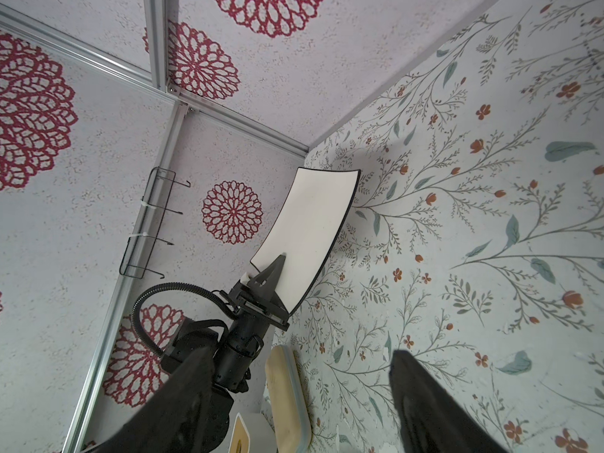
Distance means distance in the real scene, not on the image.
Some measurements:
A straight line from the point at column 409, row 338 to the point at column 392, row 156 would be 0.259 metres long.
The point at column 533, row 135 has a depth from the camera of 0.244 metres.
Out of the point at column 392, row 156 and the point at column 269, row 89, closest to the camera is the point at column 392, row 156.
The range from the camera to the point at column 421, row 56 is 0.425 metres.
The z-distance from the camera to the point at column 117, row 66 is 0.599 metres.
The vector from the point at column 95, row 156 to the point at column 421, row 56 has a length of 0.708 metres.
